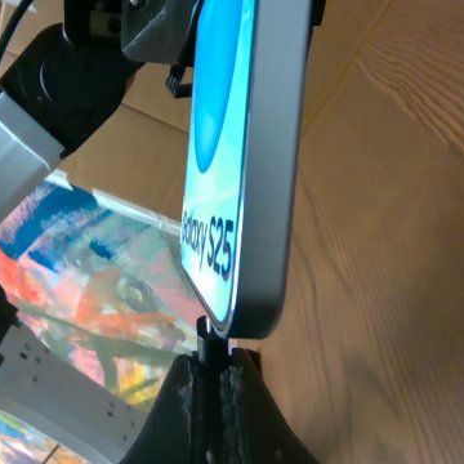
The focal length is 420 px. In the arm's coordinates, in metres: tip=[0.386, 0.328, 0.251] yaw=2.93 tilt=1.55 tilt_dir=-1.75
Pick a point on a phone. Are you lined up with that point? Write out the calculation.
Phone: at (255, 97)
Spot straight below the gripper: right of the image
Error right in the image ≈ 0.060 m (as if seen from straight overhead; perspective puts the point's pixel left of the landing spot)
Error up in the image ≈ -0.015 m
Image right, in the arm's axes = (cos(yaw), sin(yaw)) = (cos(2.93), sin(2.93)) = (-0.978, 0.210)
Image up, in the arm's axes = (-sin(yaw), cos(yaw)) = (-0.210, -0.978)
Move = error right × image right + error up × image up = 0.060 × (-0.978, 0.210) + (-0.015) × (-0.210, -0.978) = (-0.056, 0.027) m
Goal = tip + move = (0.386, 0.328) + (-0.056, 0.027) = (0.330, 0.355) m
Distance to move = √((-0.056)² + 0.027²) = 0.062 m
Lined up (within 0.02 m)? 0.062 ≥ 0.02, so no
